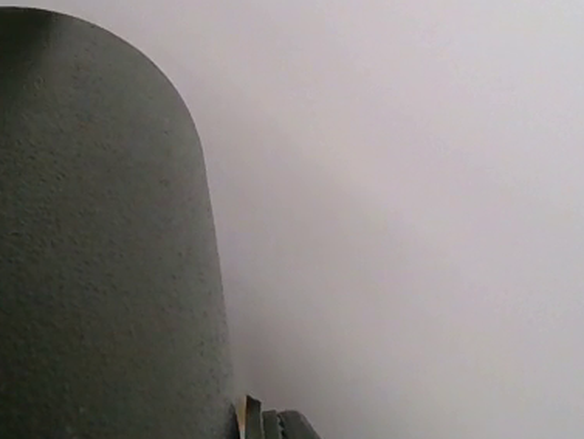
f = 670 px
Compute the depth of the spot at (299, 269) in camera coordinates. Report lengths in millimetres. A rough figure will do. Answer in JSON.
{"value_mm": 604}
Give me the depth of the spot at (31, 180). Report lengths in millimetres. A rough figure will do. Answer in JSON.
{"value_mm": 80}
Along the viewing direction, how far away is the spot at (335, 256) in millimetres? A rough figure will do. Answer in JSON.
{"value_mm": 583}
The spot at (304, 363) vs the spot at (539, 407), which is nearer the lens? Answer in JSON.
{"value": "spot at (539, 407)"}
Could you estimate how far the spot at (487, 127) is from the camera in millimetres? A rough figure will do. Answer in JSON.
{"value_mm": 496}
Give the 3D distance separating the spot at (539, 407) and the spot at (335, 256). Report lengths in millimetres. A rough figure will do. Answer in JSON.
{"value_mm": 195}
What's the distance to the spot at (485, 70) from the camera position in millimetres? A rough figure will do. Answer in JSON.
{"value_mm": 487}
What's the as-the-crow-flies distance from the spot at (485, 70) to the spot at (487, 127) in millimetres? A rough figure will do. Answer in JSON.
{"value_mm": 41}
